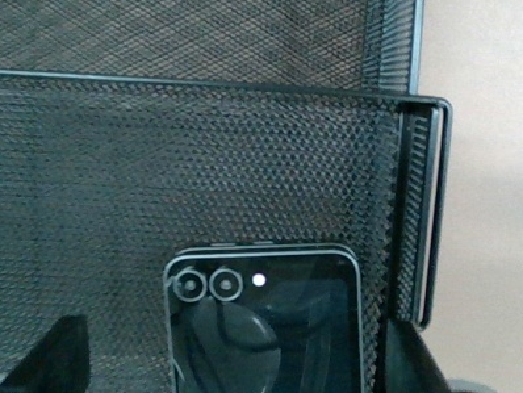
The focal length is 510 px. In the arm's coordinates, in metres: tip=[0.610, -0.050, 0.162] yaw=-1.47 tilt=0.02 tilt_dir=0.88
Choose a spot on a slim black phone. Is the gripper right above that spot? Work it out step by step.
Slim black phone: at (263, 316)
Going straight down, the gripper lands at: (247, 305)
Offset right in the picture ~ 0.007 m
Offset up in the picture ~ -0.004 m
Picture right, in the arm's axes = (cos(yaw), sin(yaw)) = (cos(-1.47), sin(-1.47)) = (0.101, -0.995)
Picture up, in the arm's axes = (-sin(yaw), cos(yaw)) = (0.995, 0.101)
Move = offset right * picture right + offset up * picture up = 0.007 * (0.101, -0.995) + (-0.004) * (0.995, 0.101) = (-0.003, -0.007) m
Target = tip + move = (0.610, -0.050) + (-0.003, -0.007) = (0.607, -0.057) m
Length of the move = sqrt((-0.003)**2 + (-0.007)**2) = 0.008 m
Lined up (within 0.02 m)? 0.008 < 0.02, so yes
